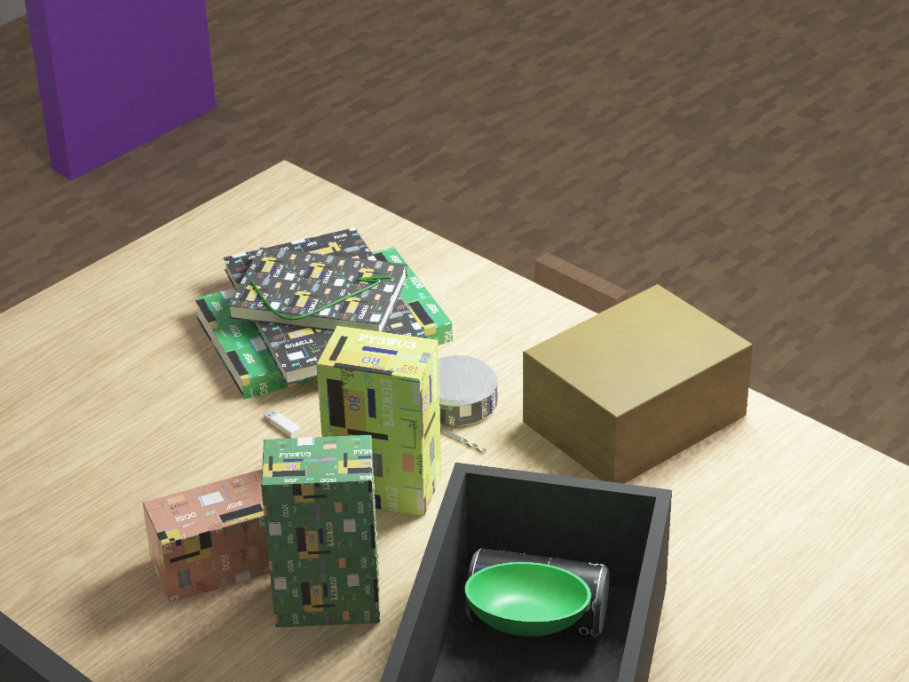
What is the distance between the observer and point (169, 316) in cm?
220.8

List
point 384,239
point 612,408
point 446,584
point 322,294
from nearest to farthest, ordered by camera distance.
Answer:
point 446,584, point 612,408, point 322,294, point 384,239

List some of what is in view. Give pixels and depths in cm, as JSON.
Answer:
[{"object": "plug", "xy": [282, 424], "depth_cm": 203.6}]

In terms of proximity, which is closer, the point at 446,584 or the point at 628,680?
the point at 628,680

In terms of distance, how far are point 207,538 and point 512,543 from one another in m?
0.283

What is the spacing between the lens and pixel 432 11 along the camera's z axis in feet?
15.399

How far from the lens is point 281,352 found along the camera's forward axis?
2.078 meters

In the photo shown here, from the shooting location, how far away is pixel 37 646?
1.380 metres

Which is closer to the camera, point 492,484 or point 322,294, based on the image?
point 492,484

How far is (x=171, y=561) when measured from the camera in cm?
180.8

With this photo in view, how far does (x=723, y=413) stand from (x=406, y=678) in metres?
0.541

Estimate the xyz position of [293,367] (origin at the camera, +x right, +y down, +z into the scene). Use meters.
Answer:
(-0.168, 0.027, 2.056)

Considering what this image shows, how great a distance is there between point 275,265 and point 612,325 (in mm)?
399

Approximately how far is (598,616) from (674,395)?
28.8 cm

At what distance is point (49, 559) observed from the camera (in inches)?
74.29

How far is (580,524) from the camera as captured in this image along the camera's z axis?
1.801 m

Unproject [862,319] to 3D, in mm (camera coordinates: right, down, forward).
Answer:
(758, -40, 3655)

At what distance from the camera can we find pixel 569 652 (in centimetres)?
177.1
